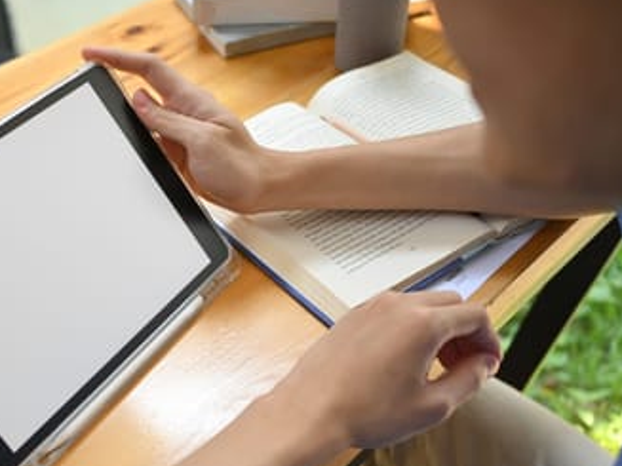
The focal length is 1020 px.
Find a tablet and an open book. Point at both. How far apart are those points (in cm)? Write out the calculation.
Tablet: pixel (29, 267), depth ~ 68.0 cm
Open book: pixel (362, 238), depth ~ 77.9 cm
Gap in the image plane ~ 24.3 cm
Depth gap = 77.9 - 68.0 = 9.9 cm
Straight-line distance = sqrt(gap in the image plane**2 + depth gap**2) = sqrt(24.3**2 + 9.9**2) = 26.2 cm
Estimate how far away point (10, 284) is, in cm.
66.8
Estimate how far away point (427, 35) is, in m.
1.013
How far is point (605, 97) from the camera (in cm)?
46.6
